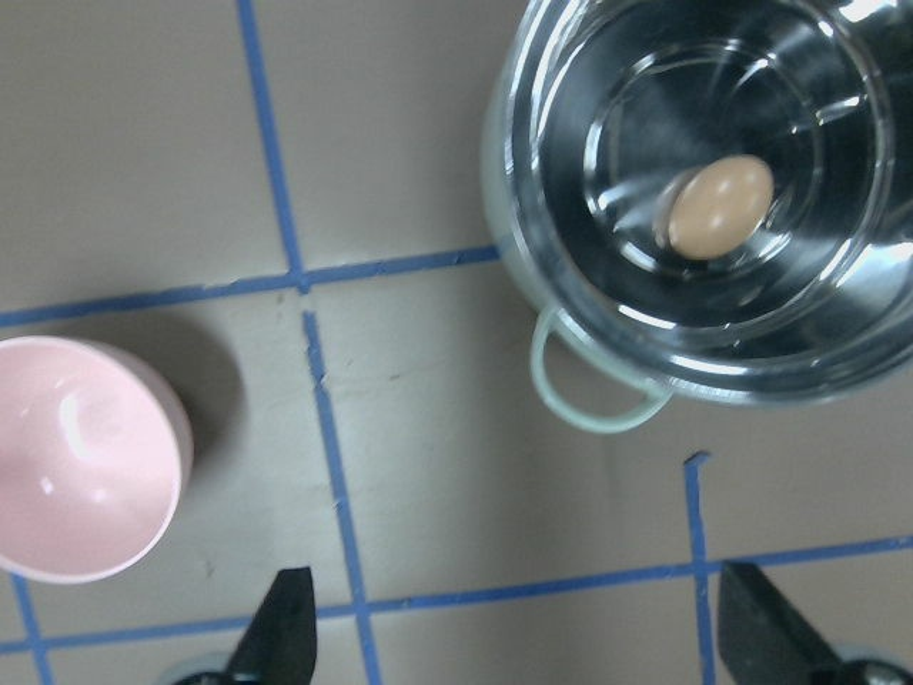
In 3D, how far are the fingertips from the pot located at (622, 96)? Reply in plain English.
From the fingertips, the distance to the pot located at (622, 96) comes to 11.6 in.

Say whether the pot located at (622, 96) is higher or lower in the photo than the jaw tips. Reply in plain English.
The pot located at (622, 96) is higher in the photo.

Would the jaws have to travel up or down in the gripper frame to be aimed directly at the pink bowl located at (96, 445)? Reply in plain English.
For pointing at the pink bowl located at (96, 445), the required vertical shift in the gripper frame is down.

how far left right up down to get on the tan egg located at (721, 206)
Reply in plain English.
To face the tan egg located at (721, 206) head-on, the hand should translate 4.9 in to the right and 4.3 in up.

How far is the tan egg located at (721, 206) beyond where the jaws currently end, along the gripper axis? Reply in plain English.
The approach-axis offset between the TCP and the tan egg located at (721, 206) is 8.0 in.

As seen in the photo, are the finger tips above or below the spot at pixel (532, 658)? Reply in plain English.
In the photo, the finger tips are above the spot at pixel (532, 658).

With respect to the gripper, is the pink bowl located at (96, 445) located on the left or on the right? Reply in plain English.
Relative to the gripper, the pink bowl located at (96, 445) is on the left.

